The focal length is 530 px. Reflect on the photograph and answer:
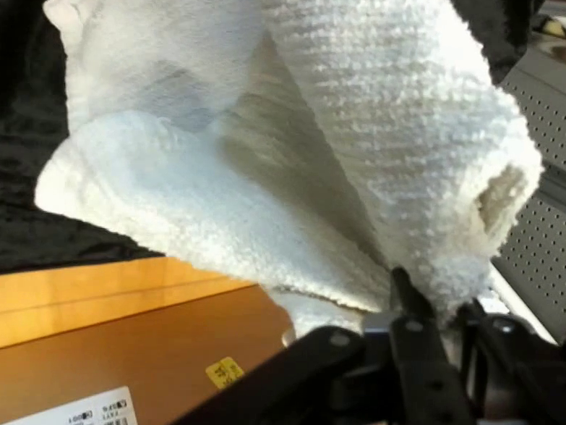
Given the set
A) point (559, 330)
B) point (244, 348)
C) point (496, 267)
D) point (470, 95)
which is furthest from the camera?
point (496, 267)

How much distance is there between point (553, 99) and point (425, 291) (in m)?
1.109

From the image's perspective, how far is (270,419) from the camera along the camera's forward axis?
9.5 cm

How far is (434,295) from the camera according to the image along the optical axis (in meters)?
0.143

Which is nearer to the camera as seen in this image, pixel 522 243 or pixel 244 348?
pixel 244 348

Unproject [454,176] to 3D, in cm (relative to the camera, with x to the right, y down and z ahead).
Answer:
(4.5, -1.0, 13.7)

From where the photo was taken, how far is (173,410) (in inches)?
16.65

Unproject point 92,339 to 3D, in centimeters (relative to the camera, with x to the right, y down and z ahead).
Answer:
(-16.6, 11.2, 48.3)

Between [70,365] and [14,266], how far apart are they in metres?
0.097

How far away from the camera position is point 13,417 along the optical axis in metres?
0.416

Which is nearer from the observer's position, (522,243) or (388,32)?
(388,32)

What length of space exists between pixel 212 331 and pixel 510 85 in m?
0.985

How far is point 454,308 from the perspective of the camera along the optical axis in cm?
14.0

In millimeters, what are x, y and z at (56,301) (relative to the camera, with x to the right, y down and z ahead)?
(-191, 76, 469)

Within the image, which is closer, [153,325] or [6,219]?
[6,219]

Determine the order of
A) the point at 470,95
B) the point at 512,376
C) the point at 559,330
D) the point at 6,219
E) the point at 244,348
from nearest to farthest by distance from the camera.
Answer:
the point at 512,376 < the point at 470,95 < the point at 6,219 < the point at 244,348 < the point at 559,330

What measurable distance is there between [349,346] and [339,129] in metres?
0.065

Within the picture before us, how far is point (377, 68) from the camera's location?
0.146 metres

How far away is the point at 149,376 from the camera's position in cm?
45.0

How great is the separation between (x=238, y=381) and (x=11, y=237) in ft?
1.177

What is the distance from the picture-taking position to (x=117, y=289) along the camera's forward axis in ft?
1.595

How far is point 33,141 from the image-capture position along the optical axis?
37.7 cm

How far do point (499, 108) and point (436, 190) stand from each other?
0.027 m
